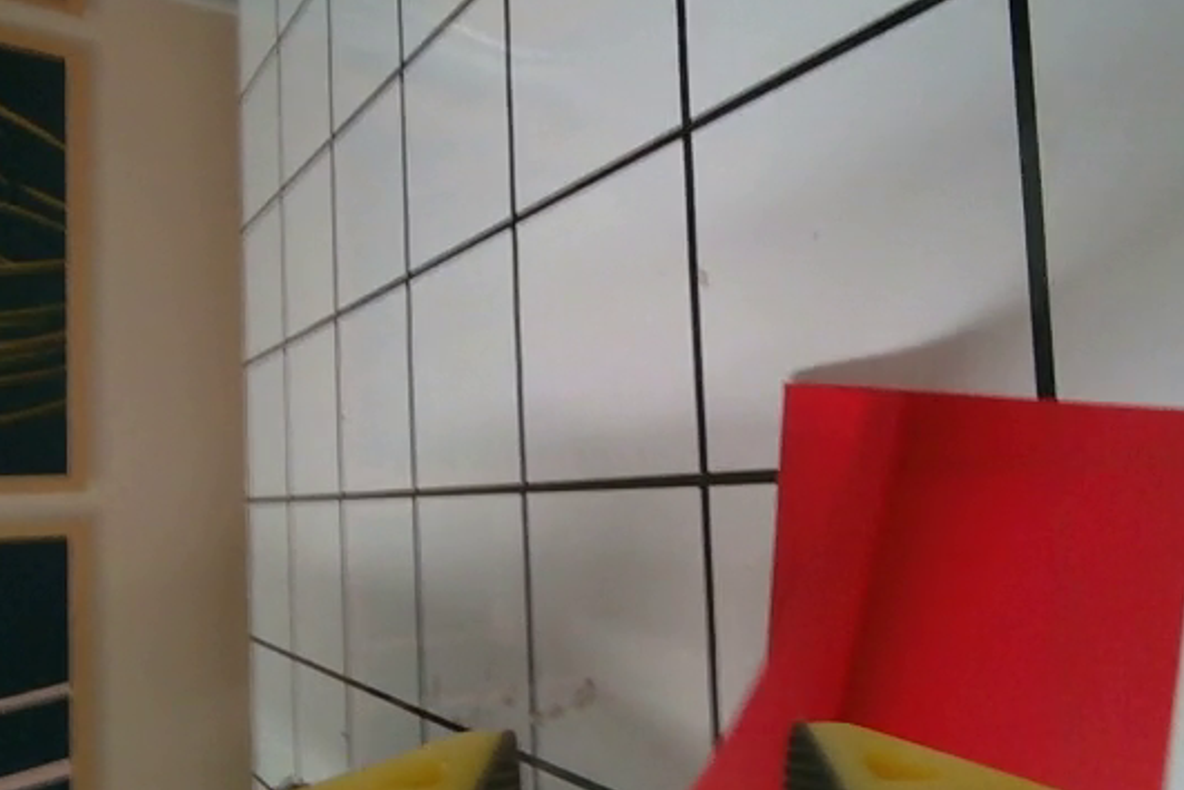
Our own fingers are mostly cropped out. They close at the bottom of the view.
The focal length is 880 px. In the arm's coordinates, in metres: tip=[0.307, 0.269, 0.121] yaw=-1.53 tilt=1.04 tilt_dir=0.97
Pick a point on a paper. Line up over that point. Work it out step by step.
Paper: at (993, 572)
Where the gripper would land: (1136, 658)
Gap right in the image ≈ -0.026 m
Gap up in the image ≈ 0.014 m
Image right, in the arm's axes = (cos(yaw), sin(yaw)) = (cos(-1.53), sin(-1.53)) = (0.041, -0.999)
Image up, in the arm's axes = (-sin(yaw), cos(yaw)) = (0.999, 0.041)
Move = gap right × image right + gap up × image up = -0.026 × (0.041, -0.999) + 0.014 × (0.999, 0.041) = (0.013, 0.027) m
Target = tip + move = (0.307, 0.269) + (0.013, 0.027) = (0.320, 0.296) m
Length of the move = √(0.013² + 0.027²) = 0.030 m
Lined up before moving (within 0.02 m)? 0.030 ≥ 0.02, so no
